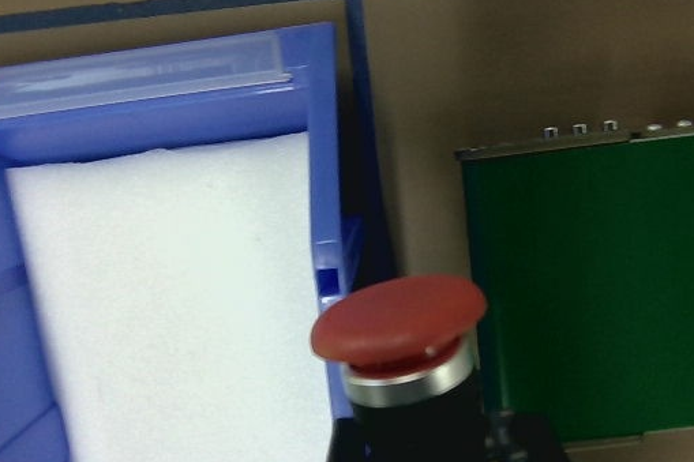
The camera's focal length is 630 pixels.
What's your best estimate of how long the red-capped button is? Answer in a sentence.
I'd guess 42 mm.
